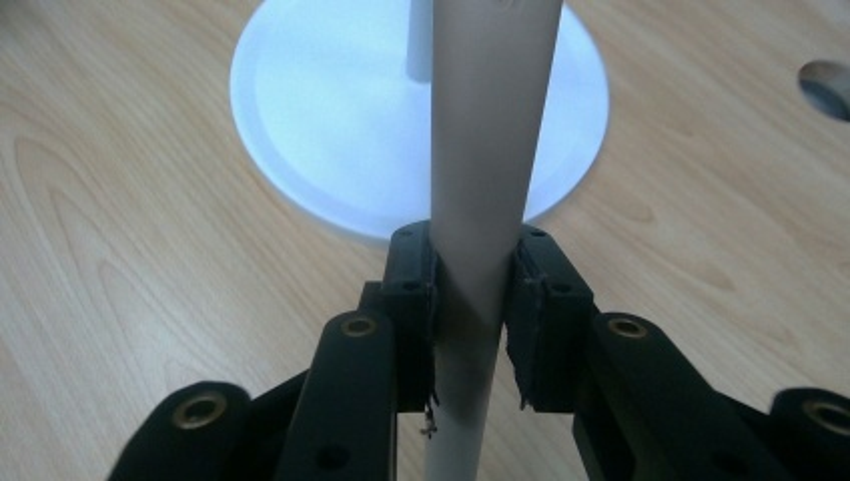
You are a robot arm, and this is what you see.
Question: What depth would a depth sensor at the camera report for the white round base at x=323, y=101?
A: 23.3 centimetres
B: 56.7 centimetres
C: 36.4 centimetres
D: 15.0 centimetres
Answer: A

